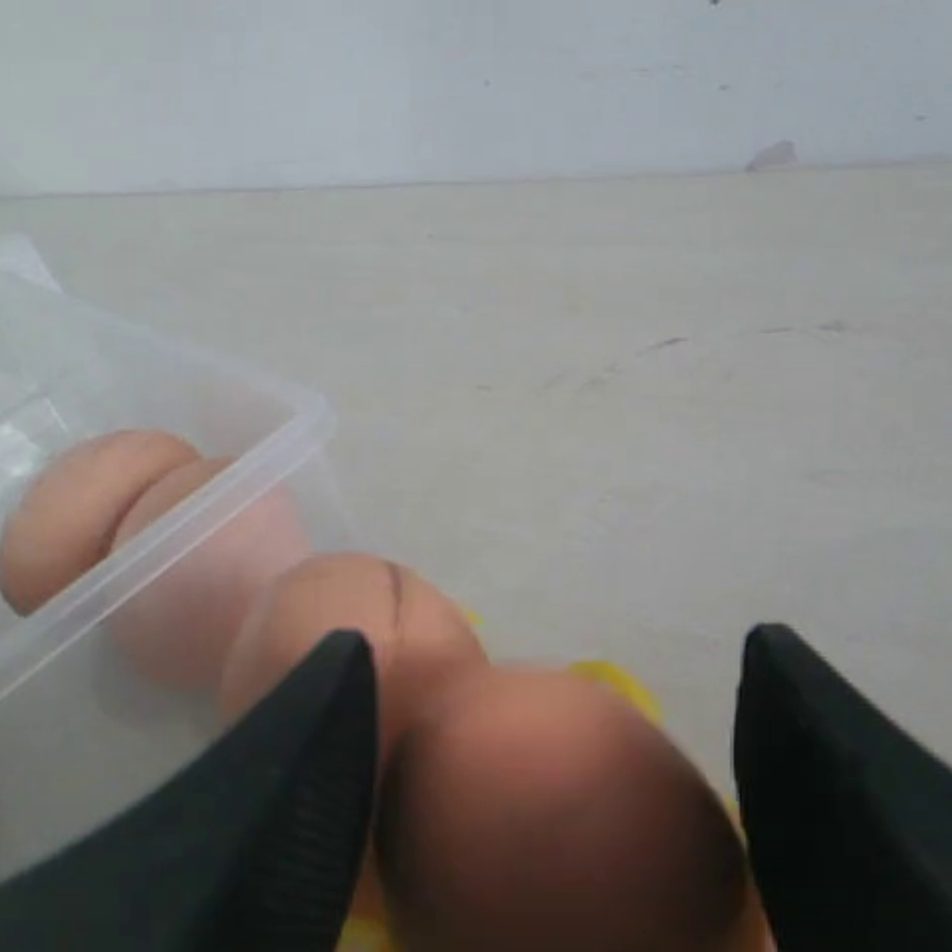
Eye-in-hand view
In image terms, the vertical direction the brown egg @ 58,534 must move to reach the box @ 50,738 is down.
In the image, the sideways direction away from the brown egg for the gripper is right.
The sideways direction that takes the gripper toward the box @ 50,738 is left.
